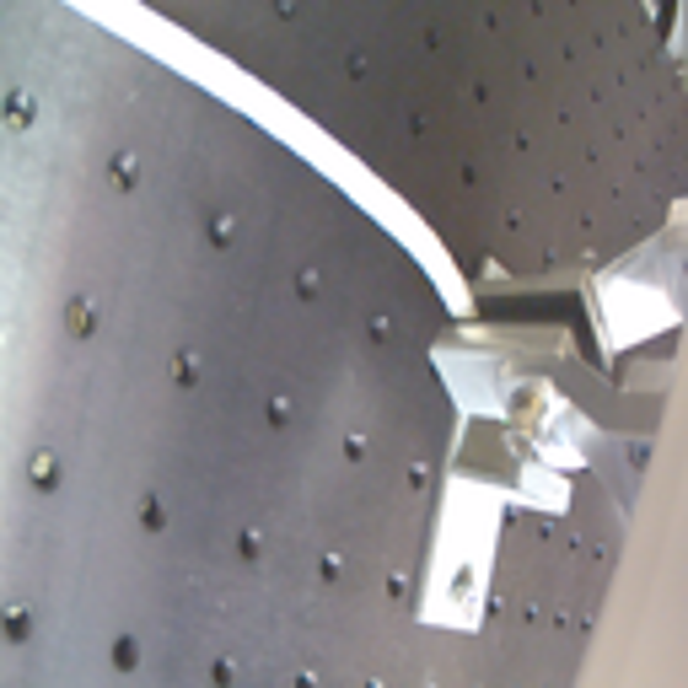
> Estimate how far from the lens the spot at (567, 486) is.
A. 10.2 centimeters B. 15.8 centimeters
B
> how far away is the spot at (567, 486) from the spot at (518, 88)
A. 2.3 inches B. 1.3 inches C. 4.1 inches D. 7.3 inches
C
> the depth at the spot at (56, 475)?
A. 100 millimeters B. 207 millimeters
A
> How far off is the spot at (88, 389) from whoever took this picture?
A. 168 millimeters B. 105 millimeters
B
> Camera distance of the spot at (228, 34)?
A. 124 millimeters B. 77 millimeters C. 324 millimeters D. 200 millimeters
A
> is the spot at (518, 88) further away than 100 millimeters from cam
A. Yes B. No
A
